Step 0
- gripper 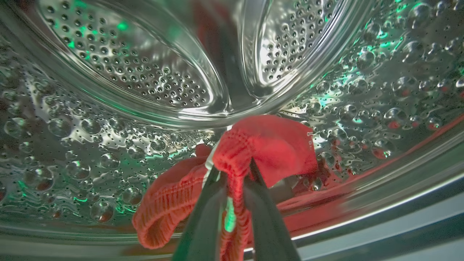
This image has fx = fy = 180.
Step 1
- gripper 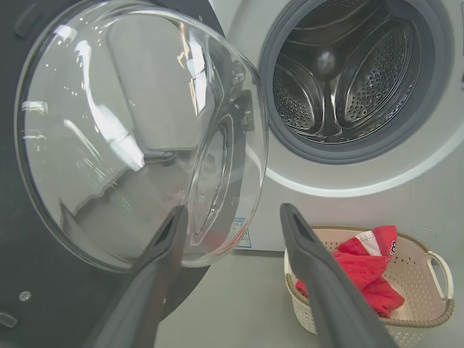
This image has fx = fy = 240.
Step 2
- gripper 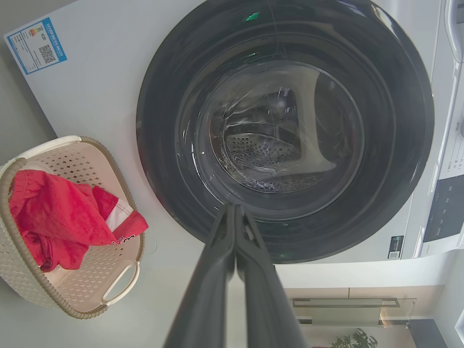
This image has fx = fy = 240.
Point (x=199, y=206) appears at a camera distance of 44.7 centimeters.
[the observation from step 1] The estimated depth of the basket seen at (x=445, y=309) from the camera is 37.6 centimeters.
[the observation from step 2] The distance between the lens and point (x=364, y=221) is 38.0 centimeters.
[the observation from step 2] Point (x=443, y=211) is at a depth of 38.2 centimeters.
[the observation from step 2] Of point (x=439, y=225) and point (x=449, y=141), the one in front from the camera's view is point (x=449, y=141).
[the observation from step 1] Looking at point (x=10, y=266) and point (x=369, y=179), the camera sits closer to point (x=10, y=266).
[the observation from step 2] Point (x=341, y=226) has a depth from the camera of 40.3 centimeters.
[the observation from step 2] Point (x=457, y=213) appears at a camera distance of 38.2 centimeters.
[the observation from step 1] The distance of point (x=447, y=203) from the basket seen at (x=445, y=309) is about 20.8 centimeters.
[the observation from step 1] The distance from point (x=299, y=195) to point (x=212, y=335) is 35.3 centimeters.
